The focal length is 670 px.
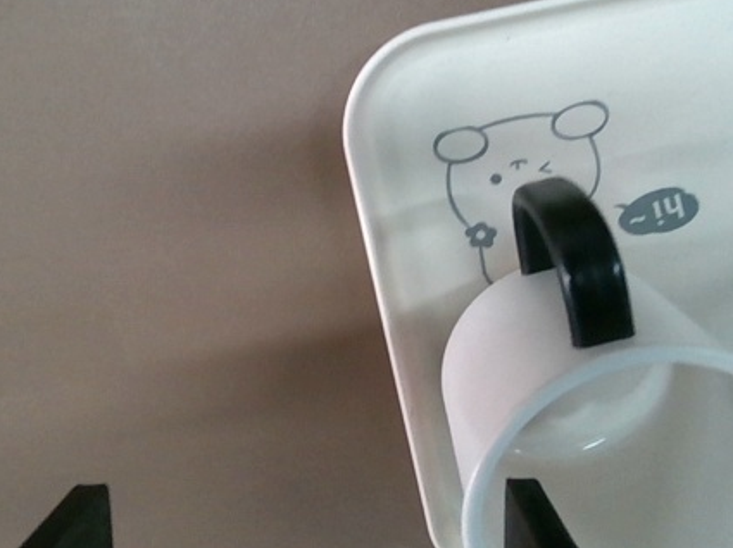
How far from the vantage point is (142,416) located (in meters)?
0.258

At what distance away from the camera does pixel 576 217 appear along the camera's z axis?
0.171m

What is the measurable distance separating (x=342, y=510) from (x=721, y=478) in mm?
139

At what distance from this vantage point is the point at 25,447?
261 mm

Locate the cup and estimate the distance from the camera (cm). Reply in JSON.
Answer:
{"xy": [657, 462], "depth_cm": 24.5}

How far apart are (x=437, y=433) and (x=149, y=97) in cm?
16.0

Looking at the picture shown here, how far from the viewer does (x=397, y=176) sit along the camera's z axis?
0.748ft

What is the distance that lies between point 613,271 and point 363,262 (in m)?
0.097

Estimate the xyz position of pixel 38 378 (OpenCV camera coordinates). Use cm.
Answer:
(-12.4, 3.9, 25.2)

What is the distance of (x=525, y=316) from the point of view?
0.201m

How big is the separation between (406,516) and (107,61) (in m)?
0.205

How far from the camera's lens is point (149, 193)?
0.230 meters

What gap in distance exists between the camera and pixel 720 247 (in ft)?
0.786

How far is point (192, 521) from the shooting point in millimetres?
273

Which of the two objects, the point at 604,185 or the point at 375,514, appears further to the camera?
the point at 375,514

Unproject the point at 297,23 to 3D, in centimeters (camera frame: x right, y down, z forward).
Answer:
(-2.2, -8.2, 21.3)

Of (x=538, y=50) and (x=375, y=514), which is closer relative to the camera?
(x=538, y=50)

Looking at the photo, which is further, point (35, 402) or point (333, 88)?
point (35, 402)
